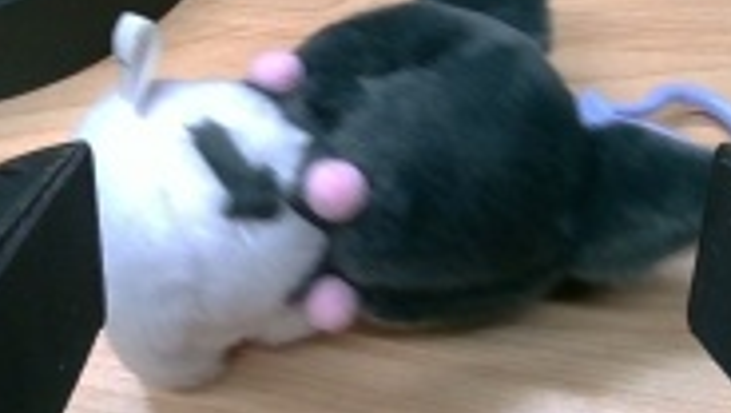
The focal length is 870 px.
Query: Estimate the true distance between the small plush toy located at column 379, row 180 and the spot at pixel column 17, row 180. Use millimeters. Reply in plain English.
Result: The small plush toy located at column 379, row 180 and the spot at pixel column 17, row 180 are 75 mm apart.
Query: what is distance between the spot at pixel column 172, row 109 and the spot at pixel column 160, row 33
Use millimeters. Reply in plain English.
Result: As the crow flies, the spot at pixel column 172, row 109 to the spot at pixel column 160, row 33 is 106 mm.
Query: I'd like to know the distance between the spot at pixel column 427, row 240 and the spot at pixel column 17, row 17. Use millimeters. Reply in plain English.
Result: The vector from the spot at pixel column 427, row 240 to the spot at pixel column 17, row 17 has a length of 139 mm.
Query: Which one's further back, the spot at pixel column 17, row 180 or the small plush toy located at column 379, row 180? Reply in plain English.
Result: Comparing the small plush toy located at column 379, row 180 and the spot at pixel column 17, row 180, the more distant object is the small plush toy located at column 379, row 180.
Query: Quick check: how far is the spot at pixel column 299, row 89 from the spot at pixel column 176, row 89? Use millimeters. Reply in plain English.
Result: Going straight from the spot at pixel column 299, row 89 to the spot at pixel column 176, row 89 covers 24 mm.
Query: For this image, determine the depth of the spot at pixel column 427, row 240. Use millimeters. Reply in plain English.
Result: The estimated depth of the spot at pixel column 427, row 240 from the camera is 154 mm.
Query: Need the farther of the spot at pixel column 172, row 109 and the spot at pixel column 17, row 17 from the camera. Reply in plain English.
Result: Comparing the spot at pixel column 172, row 109 with the spot at pixel column 17, row 17, the object at greater depth is the spot at pixel column 17, row 17.
